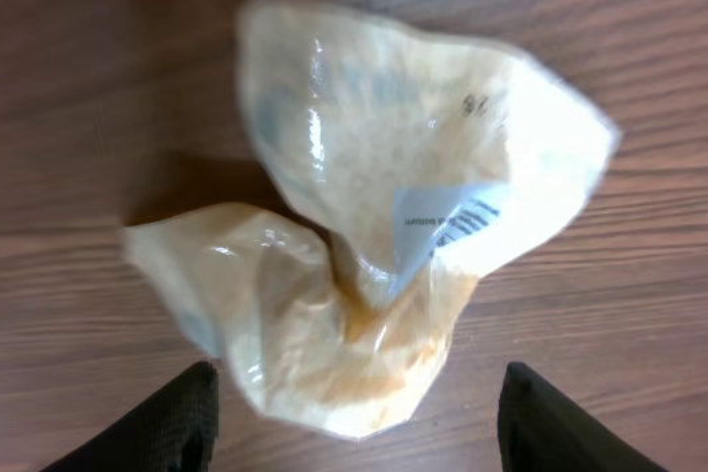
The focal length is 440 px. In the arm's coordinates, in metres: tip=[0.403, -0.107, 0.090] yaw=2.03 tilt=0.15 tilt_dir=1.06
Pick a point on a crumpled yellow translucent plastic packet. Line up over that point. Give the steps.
Crumpled yellow translucent plastic packet: pixel (365, 244)
Going straight down, the gripper lands at: (332, 188)
Offset right in the picture ≈ 0.007 m
Offset up in the picture ≈ 0.010 m, after correcting for the viewing angle (in raw pixels, the point is below the landing spot)
Picture right, in the arm's axes = (cos(yaw), sin(yaw)) = (cos(2.03), sin(2.03)) = (-0.443, 0.896)
Picture up, in the arm's axes = (-sin(yaw), cos(yaw)) = (-0.896, -0.443)
Move = offset right * picture right + offset up * picture up = 0.007 * (-0.443, 0.896) + 0.010 * (-0.896, -0.443) = (-0.012, 0.002) m
Target = tip + move = (0.403, -0.107) + (-0.012, 0.002) = (0.391, -0.105) m
Distance to move = sqrt((-0.012)^2 + 0.002^2) = 0.012 m
Lined up already (within 0.02 m)? 0.012 < 0.02, so yes
